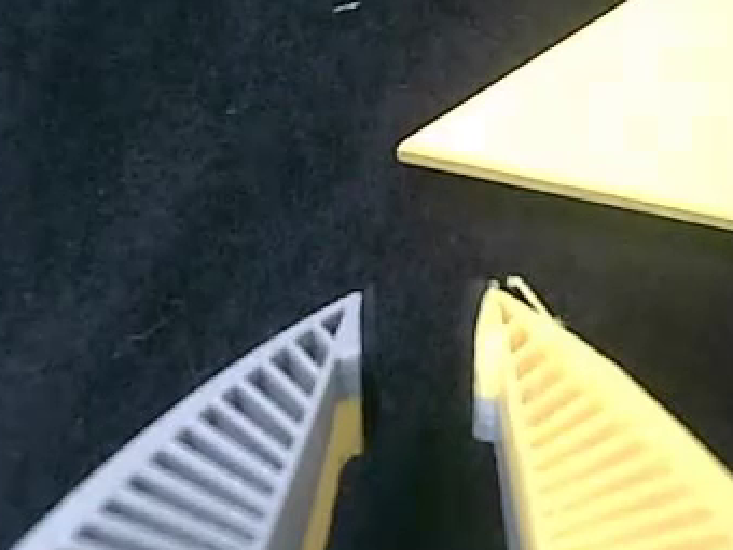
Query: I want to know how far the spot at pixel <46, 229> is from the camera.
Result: 145 millimetres
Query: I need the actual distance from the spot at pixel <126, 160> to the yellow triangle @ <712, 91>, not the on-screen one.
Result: 88 millimetres
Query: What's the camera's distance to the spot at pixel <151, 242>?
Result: 145 millimetres
